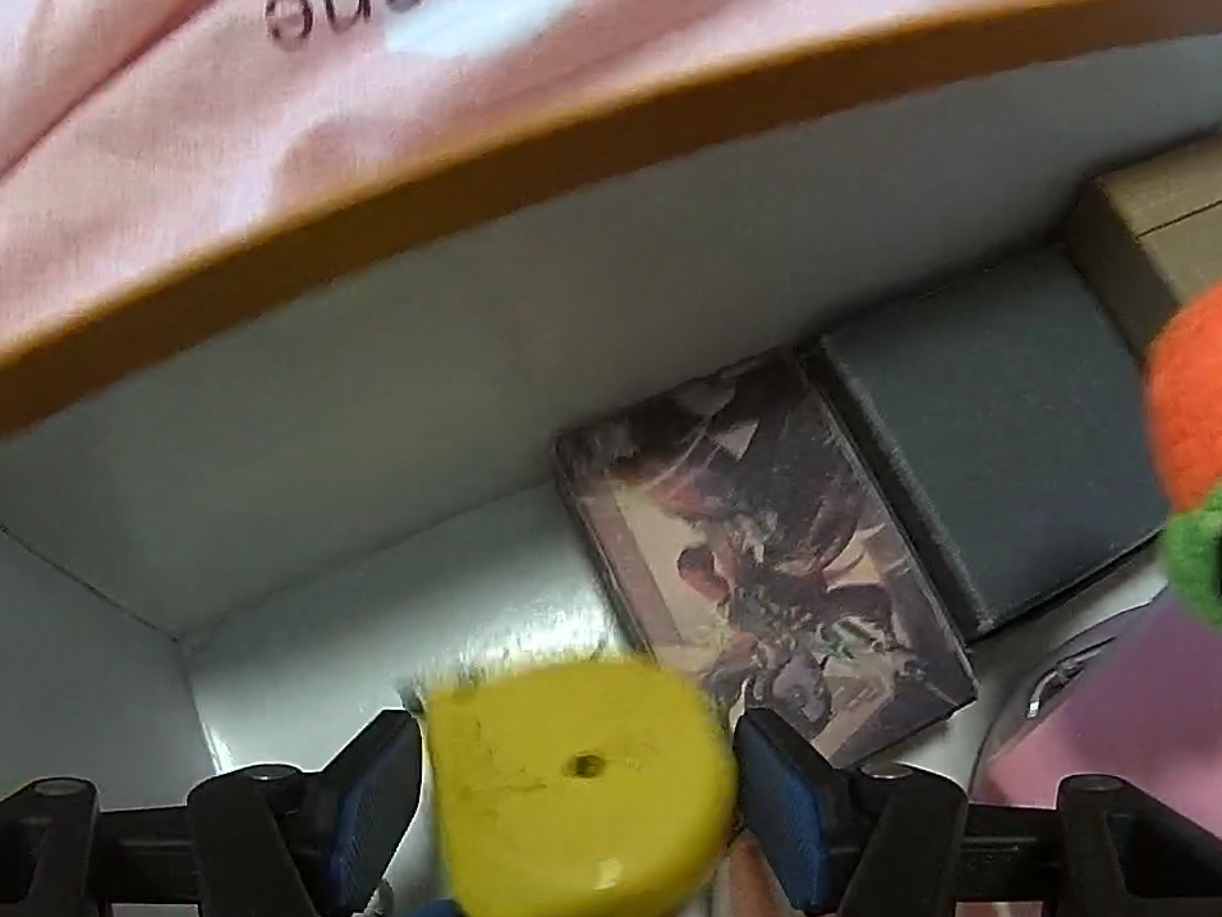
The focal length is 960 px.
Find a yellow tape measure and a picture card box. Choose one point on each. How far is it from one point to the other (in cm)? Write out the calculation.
Yellow tape measure: pixel (574, 807), depth ≈ 13.3 cm
Picture card box: pixel (753, 532), depth ≈ 18.9 cm
Difference in the image plane ≈ 5.2 cm
Depth difference = 18.9 - 13.3 = 5.6 cm
Total distance = √(difference in the image plane² + depth difference²) = √(5.2² + 5.6²) = 7.6 cm
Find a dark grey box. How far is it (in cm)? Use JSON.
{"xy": [983, 430], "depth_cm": 18.6}
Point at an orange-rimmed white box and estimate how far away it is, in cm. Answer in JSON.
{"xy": [446, 161], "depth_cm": 11.3}
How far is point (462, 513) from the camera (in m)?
0.211
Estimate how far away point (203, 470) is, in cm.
14.9
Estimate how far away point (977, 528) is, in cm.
17.9
